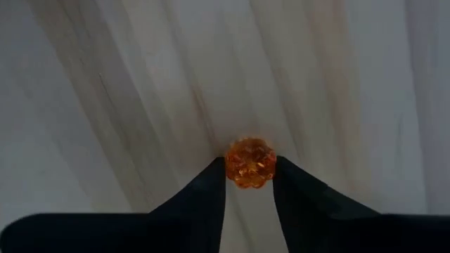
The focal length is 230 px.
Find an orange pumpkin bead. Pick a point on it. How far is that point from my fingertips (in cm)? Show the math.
Where the fingertips would meet: at (249, 166), depth ~ 10.9 cm
Orange pumpkin bead: at (251, 161), depth ~ 9.6 cm
Ahead = object depth - fingertip depth = 9.6 - 10.9 = -1.3 cm
Right of the fingertips ~ 0.0 cm
Down from the fingertips ~ -0.4 cm
Total distance = sqrt(ahead**2 + right**2 + down**2) = sqrt((-1.3)**2 + 0.0**2 + (-0.4)**2) = 1.4 cm
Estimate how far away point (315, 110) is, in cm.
9.7
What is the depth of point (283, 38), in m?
0.09
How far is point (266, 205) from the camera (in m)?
0.11
